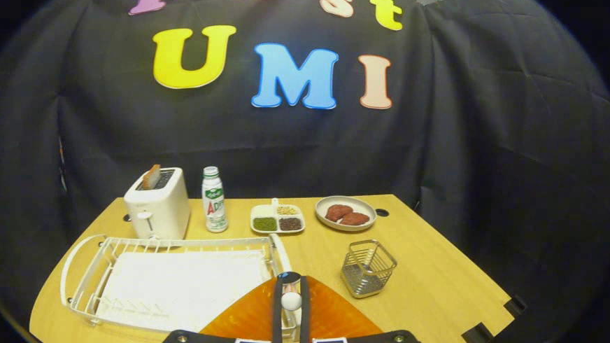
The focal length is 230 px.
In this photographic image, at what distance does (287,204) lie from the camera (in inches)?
29.29

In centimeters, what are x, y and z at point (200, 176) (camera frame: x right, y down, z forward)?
(-40.3, 1.7, 82.2)

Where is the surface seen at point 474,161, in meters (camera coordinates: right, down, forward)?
(0.759, -0.071, 0.820)

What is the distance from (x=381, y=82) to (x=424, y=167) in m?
0.538

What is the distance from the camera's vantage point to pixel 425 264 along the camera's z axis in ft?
1.476

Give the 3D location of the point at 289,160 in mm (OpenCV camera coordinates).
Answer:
(-63, -51, 929)

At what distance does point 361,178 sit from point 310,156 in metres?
0.282

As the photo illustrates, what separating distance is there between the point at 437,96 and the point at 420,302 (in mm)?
1094

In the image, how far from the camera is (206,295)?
330mm

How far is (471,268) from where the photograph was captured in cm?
40.5

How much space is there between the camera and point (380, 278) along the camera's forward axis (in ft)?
1.187

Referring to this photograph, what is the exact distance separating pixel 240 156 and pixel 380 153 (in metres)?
0.636

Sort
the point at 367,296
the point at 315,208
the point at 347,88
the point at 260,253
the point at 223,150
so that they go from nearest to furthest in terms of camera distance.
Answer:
the point at 367,296 < the point at 260,253 < the point at 315,208 < the point at 223,150 < the point at 347,88

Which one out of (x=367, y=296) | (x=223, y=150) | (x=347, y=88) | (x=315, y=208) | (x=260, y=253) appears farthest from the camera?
(x=347, y=88)

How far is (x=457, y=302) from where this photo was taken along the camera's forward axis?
0.999 feet

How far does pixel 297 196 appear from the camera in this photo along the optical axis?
981 millimetres

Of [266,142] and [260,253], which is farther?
[266,142]

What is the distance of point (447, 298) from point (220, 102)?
953 millimetres

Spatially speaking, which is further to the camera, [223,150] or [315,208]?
[223,150]

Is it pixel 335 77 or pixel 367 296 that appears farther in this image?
pixel 335 77

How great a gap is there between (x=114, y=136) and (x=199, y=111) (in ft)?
1.220

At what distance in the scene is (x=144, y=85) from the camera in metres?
0.651

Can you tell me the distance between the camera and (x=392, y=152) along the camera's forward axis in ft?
3.500
